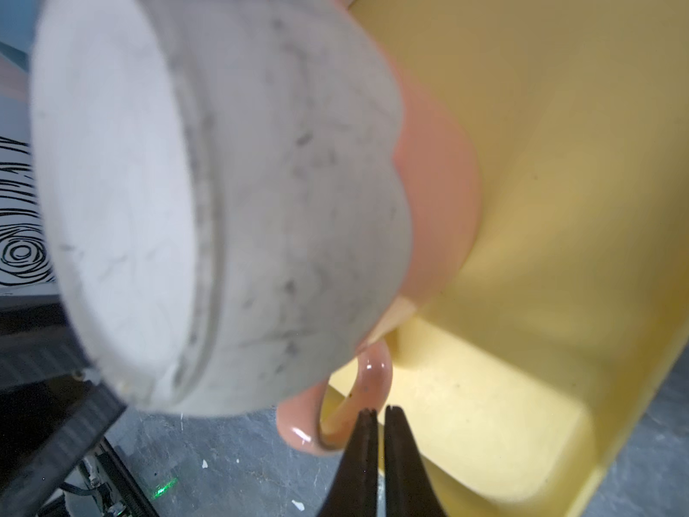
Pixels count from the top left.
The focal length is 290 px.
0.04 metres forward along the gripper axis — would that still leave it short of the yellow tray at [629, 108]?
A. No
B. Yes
A
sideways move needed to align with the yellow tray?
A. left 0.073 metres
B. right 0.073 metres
B
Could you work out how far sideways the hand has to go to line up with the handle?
left 0.003 metres
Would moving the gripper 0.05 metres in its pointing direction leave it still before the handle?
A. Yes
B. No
B
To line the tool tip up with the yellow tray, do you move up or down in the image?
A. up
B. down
A
